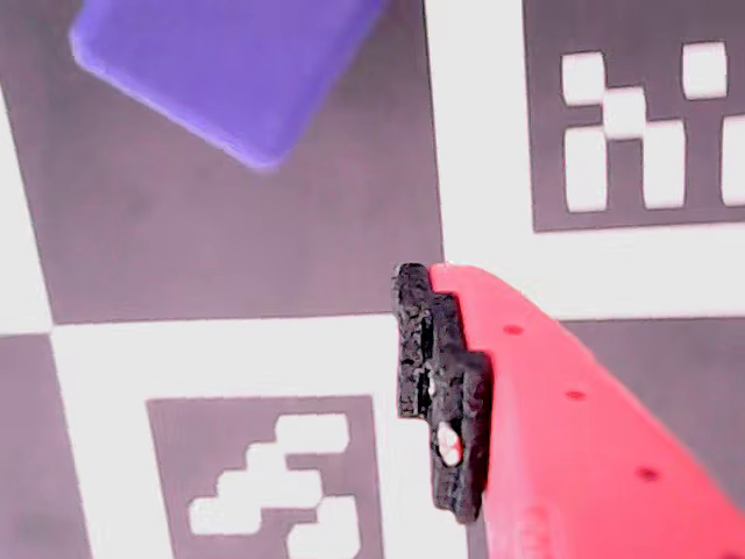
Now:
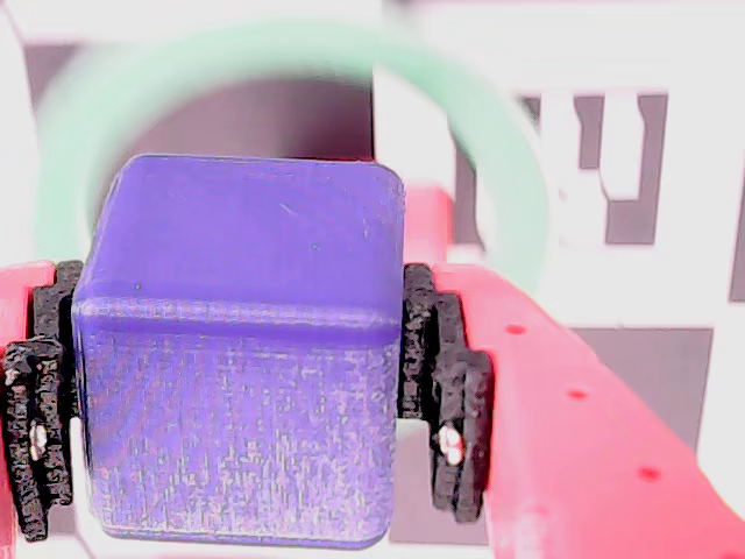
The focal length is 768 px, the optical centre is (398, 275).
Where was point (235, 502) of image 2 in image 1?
out of view
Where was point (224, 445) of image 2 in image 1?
out of view
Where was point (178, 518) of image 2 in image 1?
out of view
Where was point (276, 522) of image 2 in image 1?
out of view
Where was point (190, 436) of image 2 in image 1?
out of view
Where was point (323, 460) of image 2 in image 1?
out of view
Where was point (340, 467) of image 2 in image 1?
out of view
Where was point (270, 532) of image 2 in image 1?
out of view
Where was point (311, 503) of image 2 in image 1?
out of view
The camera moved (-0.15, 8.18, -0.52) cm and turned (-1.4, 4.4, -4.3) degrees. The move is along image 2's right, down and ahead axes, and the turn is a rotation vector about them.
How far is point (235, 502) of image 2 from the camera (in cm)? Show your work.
Same point in image 1: out of view, so can't triangulate
Depth ~ 10.5 cm
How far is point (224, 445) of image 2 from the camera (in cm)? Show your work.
Same point in image 1: out of view, so can't triangulate
Depth ~ 10.1 cm
